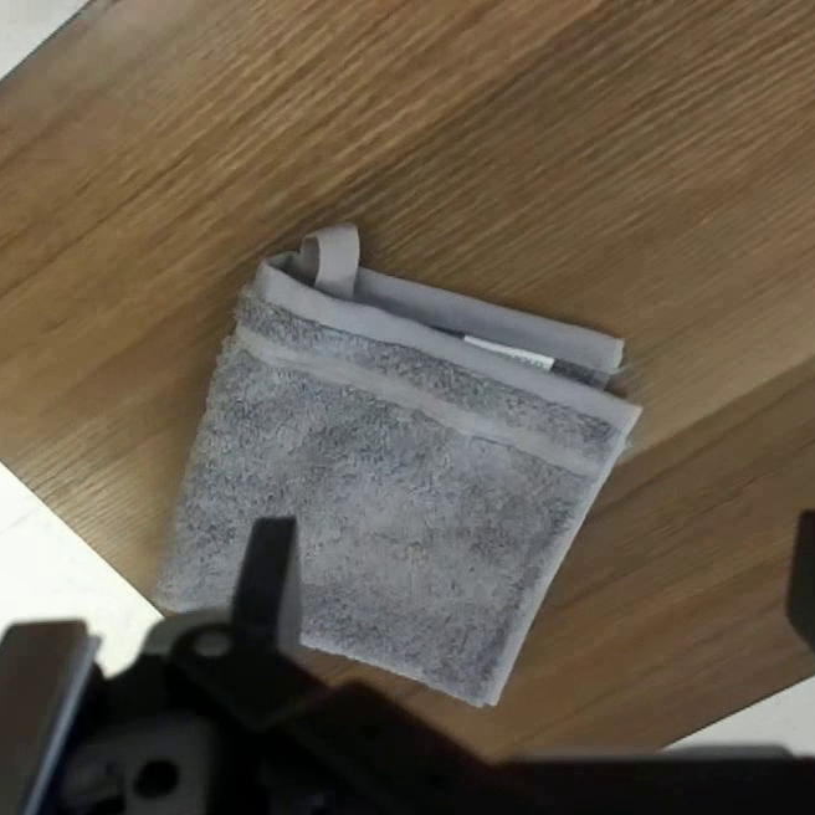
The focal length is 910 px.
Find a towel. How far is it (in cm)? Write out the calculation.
Position in the image: (408, 473)
Edges: (207, 397), (576, 533)
Size in pixels = √((576 - 207)² + (533 - 397)²) = 393 px
Physical size ≈ 18.3 cm
Depth = focal length · physical size / size in pixels = 910 · 18.3 / 393 = 42.4 cm
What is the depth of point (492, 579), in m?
0.451
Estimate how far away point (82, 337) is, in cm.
39.8
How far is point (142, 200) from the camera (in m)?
0.369
